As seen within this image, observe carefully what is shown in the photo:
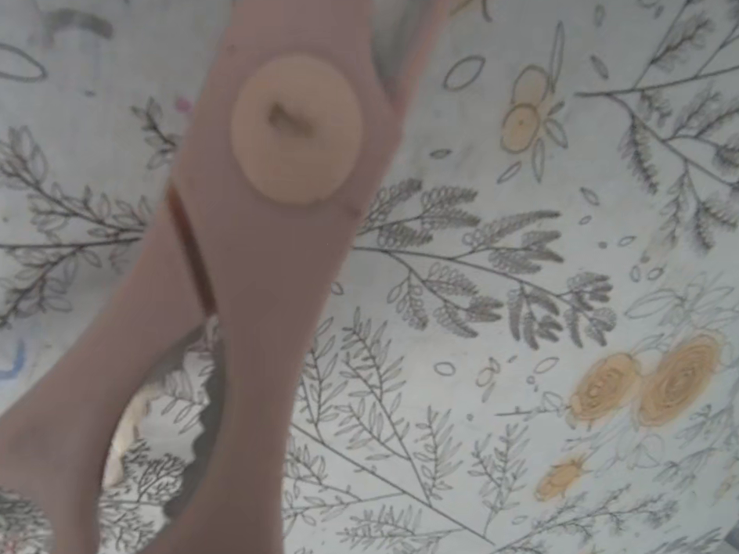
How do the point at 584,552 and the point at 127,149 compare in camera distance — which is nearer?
the point at 127,149

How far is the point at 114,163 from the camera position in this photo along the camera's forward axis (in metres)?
0.090

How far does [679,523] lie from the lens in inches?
11.18

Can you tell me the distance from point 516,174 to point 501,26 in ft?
0.105

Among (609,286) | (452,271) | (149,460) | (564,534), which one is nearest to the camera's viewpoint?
(149,460)

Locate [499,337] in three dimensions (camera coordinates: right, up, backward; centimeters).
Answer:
(3.5, -1.7, -16.0)

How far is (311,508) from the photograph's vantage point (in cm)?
15.2

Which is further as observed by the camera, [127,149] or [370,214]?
[370,214]

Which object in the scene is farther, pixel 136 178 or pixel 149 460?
pixel 149 460

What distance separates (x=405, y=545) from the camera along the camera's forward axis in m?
0.183

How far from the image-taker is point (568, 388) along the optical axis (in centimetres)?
18.8

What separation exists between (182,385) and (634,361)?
0.516 feet

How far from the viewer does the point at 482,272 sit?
14.6 centimetres

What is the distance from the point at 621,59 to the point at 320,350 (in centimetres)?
9.4

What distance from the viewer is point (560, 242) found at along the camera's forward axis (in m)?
0.155

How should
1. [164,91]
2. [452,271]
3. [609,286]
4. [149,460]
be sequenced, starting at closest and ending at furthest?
[164,91], [149,460], [452,271], [609,286]

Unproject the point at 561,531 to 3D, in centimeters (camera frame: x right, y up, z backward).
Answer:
(7.8, -10.0, -23.2)

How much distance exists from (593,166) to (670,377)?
0.346 feet

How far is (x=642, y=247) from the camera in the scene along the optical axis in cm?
17.3

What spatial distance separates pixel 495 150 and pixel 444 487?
0.104m

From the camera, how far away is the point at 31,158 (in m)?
0.082

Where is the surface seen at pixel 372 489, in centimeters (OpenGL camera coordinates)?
(0.0, -6.2, -16.2)

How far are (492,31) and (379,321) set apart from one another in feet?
0.208
